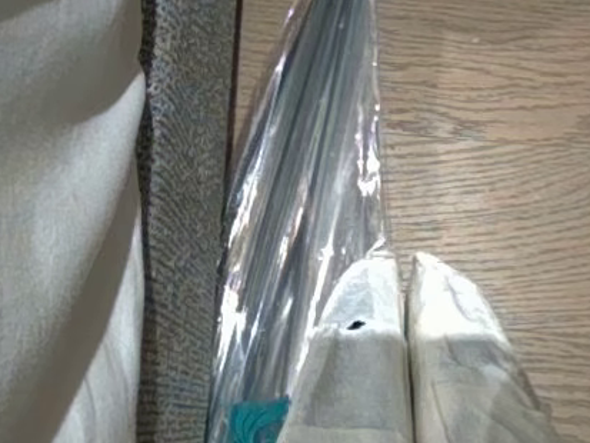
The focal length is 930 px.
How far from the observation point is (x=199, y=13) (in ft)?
1.387

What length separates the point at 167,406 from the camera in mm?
379

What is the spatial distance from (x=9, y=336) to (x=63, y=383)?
4.0 centimetres

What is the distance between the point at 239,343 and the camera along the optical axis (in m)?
0.606

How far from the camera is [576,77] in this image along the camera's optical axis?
0.678m

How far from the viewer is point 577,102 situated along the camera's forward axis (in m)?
0.675

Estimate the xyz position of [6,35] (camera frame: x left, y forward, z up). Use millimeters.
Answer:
(63, 211, 40)

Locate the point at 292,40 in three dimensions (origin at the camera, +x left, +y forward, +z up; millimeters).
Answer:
(1, 678, 126)

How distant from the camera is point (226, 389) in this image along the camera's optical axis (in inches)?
23.01

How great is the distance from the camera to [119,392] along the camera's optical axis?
0.276 metres

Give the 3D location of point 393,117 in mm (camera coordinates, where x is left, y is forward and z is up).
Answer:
(-71, 678, 72)

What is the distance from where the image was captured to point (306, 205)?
24.91 inches

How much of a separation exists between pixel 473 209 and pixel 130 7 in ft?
1.344

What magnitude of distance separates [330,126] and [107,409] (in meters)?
0.409

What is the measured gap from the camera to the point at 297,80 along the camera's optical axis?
66.5cm

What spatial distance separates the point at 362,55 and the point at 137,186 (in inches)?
14.91
